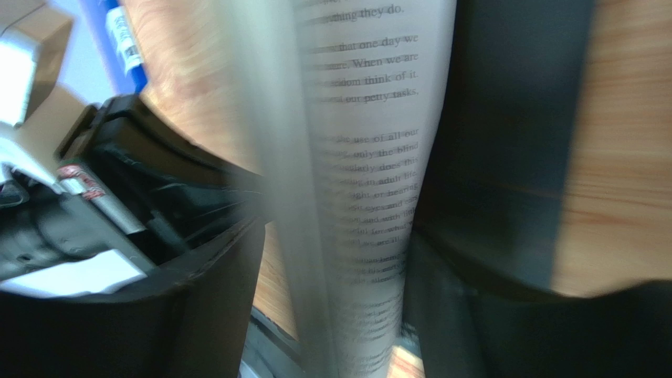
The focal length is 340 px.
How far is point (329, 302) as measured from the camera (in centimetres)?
13.9

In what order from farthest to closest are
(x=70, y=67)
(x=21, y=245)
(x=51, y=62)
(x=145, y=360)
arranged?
(x=70, y=67)
(x=21, y=245)
(x=51, y=62)
(x=145, y=360)

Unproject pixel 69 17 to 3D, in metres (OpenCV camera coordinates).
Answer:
(-0.116, -0.076, 0.149)

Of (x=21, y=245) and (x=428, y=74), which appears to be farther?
(x=21, y=245)

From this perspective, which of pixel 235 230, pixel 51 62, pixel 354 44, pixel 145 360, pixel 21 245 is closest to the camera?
pixel 145 360

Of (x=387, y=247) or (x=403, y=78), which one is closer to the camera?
(x=403, y=78)

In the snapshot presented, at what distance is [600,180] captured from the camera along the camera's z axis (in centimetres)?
10.3

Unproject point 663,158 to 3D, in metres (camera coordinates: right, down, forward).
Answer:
(0.090, -0.008, 0.091)

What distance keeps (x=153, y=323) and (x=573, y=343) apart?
0.221 ft

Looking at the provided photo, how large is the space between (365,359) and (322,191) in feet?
0.266

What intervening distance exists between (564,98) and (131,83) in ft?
1.697

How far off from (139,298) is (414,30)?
9.3 cm

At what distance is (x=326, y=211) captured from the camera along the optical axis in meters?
0.123

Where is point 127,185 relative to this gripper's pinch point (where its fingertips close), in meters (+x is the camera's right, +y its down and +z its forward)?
(-0.103, -0.018, 0.021)

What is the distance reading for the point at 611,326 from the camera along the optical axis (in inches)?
1.58

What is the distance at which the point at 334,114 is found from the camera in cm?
10.5

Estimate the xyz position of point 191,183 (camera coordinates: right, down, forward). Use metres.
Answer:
(-0.077, -0.002, 0.185)

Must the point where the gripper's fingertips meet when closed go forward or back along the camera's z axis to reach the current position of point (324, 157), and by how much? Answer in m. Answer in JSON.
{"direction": "back", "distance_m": 0.036}

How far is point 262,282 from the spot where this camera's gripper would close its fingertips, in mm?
249

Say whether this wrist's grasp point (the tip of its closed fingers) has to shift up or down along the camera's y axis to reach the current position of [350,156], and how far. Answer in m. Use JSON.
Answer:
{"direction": "up", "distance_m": 0.027}

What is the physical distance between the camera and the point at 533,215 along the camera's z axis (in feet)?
0.403

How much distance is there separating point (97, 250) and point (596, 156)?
0.777 ft

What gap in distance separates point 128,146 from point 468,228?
164mm

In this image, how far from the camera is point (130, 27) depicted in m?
0.420

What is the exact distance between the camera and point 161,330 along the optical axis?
0.064m

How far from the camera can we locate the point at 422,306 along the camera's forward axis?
0.112 m

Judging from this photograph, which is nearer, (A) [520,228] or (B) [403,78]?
(B) [403,78]
